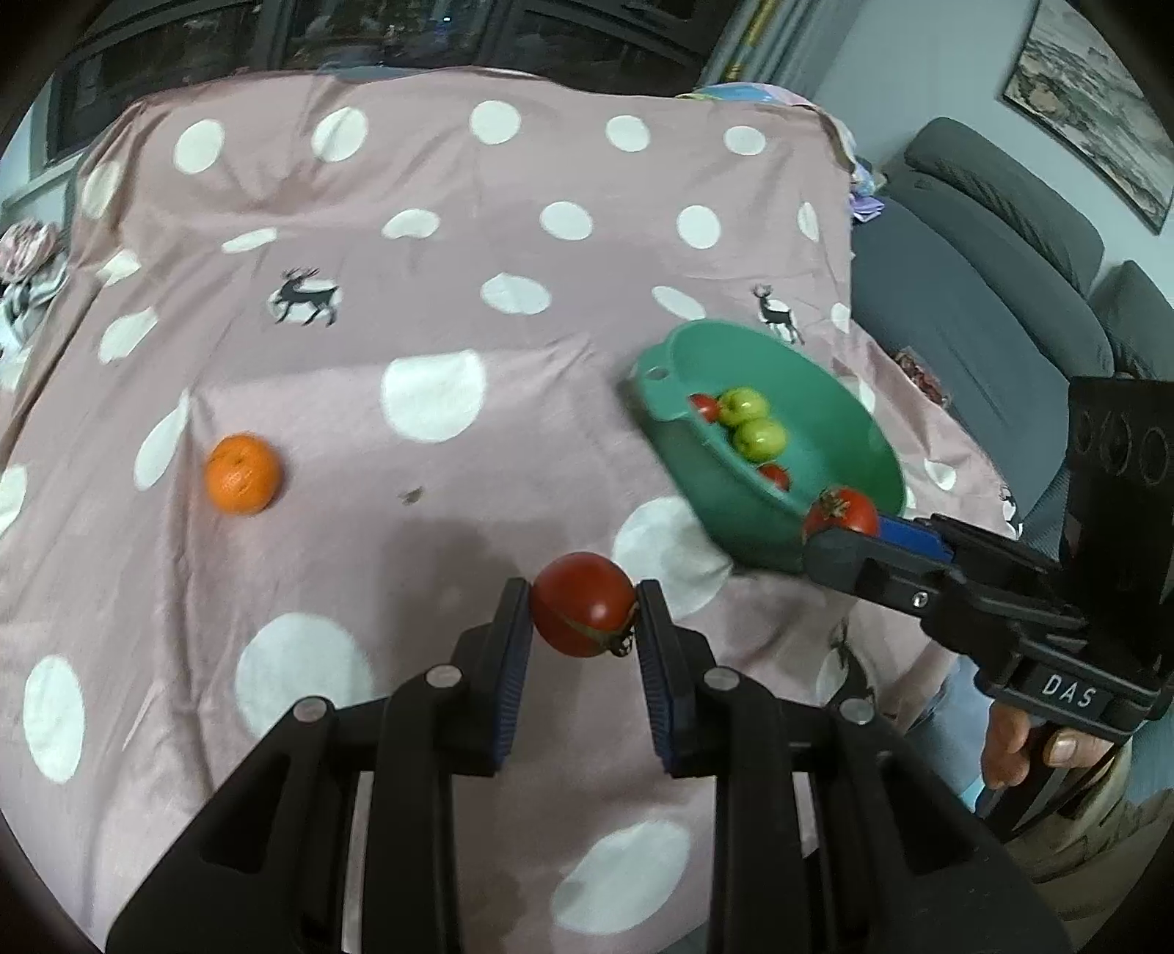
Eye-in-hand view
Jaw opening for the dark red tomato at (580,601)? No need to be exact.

Approximately 3 cm.

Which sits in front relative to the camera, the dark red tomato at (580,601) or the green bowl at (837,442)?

The dark red tomato.

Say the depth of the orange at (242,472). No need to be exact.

18 cm or so.

